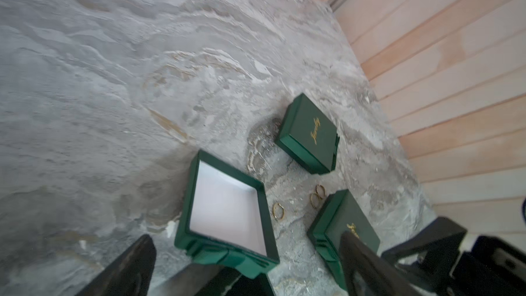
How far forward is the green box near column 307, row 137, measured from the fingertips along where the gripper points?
about 0.173 metres
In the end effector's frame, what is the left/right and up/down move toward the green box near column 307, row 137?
right 0.083 metres, then down 0.042 metres
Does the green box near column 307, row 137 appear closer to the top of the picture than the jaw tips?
yes
